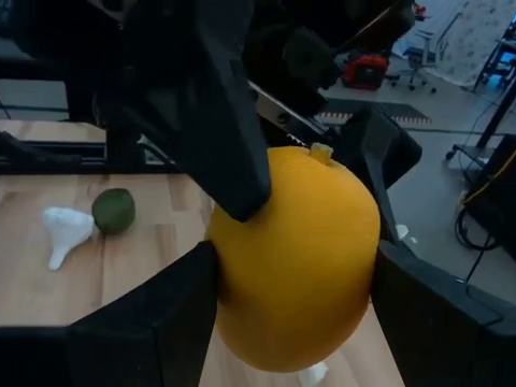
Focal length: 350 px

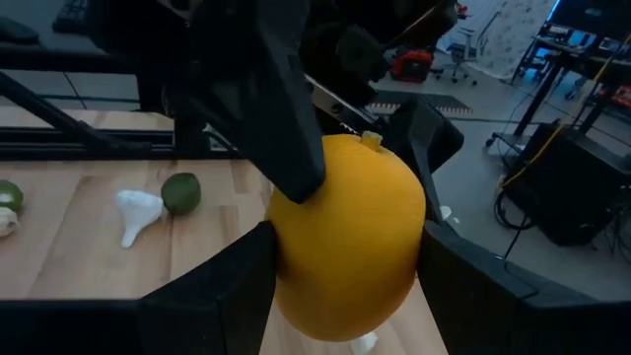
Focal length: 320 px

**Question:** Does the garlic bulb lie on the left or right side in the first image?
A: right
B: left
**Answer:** B

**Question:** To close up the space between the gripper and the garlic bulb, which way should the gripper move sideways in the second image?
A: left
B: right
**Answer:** A

